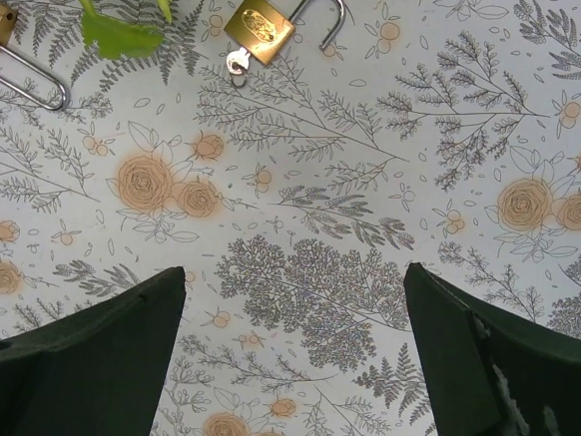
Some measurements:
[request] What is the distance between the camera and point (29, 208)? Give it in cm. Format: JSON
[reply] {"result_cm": 29.8}
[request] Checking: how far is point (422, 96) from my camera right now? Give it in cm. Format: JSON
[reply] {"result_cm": 26.9}
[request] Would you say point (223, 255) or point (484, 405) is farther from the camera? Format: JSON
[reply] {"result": "point (223, 255)"}
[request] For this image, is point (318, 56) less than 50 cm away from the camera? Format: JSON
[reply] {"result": true}
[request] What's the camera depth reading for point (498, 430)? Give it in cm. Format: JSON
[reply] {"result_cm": 7.9}
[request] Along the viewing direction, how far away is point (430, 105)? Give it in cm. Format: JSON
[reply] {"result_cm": 27.0}
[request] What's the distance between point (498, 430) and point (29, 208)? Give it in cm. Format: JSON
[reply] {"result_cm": 32.9}
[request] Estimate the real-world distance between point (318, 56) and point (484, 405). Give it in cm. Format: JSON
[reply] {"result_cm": 23.8}
